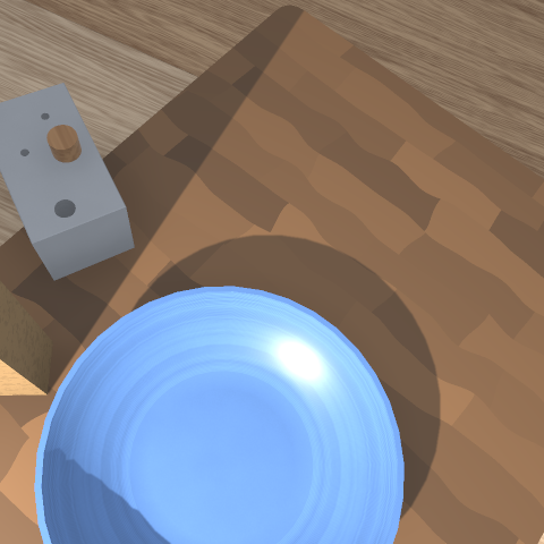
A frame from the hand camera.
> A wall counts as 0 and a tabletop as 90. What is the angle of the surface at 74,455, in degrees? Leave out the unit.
46
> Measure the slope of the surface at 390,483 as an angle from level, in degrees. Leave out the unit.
56
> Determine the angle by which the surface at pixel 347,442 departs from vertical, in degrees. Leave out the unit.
54
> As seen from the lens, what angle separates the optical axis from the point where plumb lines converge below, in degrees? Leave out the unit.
23
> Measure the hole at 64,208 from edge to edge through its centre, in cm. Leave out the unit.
1
